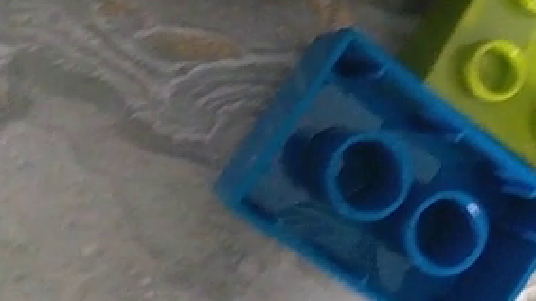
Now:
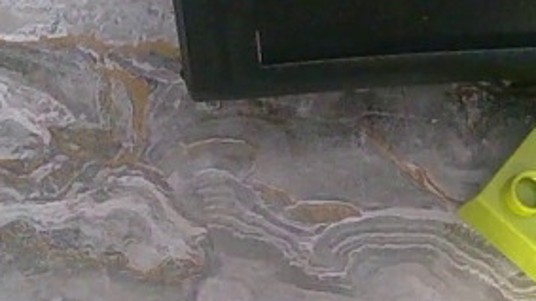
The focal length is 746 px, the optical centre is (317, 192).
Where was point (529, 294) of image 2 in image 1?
hidden
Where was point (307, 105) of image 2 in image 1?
out of view
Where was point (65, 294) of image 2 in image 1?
out of view
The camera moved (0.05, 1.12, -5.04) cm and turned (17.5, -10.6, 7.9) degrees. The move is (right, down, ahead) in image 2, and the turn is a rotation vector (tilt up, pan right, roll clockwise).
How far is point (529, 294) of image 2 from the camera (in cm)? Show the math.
Same point in image 1: hidden, so can't triangulate
Depth ~ 17.7 cm
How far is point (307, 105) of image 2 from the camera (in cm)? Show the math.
Same point in image 1: out of view, so can't triangulate
Depth ~ 18.3 cm
